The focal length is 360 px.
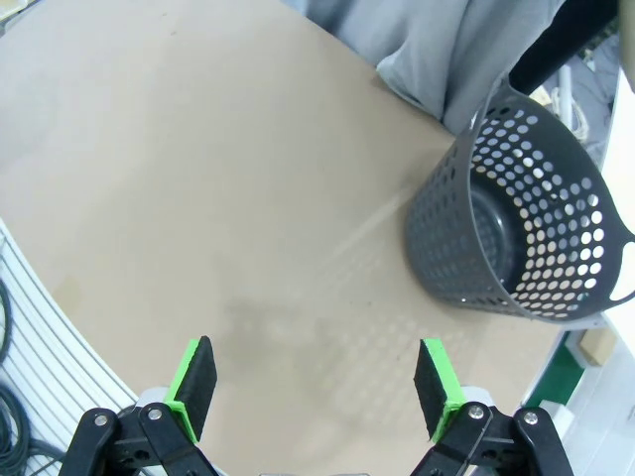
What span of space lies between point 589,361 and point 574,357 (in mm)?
90

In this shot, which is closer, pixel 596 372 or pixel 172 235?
pixel 172 235

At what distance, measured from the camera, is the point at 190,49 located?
49.2 cm

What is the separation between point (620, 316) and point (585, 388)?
1.027 meters

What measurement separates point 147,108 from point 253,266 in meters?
0.284

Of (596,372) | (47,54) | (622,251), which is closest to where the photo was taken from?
(622,251)

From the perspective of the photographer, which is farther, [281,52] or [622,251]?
[281,52]

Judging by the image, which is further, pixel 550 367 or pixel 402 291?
pixel 550 367

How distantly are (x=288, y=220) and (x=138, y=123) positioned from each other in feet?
0.864

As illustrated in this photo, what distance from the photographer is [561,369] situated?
1309 mm

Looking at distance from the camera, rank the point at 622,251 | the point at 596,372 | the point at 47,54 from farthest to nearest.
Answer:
the point at 596,372
the point at 47,54
the point at 622,251

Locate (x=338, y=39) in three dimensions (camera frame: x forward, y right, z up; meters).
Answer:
(0.552, 0.036, 0.363)

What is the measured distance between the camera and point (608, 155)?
0.660 metres

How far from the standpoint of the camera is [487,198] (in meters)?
0.506

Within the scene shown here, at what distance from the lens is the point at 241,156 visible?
1.544 ft

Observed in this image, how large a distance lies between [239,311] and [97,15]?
0.605 meters

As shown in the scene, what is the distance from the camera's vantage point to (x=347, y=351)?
445 millimetres

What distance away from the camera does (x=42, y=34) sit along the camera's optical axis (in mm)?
451

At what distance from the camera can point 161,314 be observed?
0.412m

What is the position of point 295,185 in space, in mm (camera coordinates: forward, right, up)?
(475, -30, 84)

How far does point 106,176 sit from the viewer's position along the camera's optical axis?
1.414ft

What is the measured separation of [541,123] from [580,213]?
13.0 cm

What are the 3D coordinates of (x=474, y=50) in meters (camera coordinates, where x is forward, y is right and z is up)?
(0.414, 0.218, 0.276)
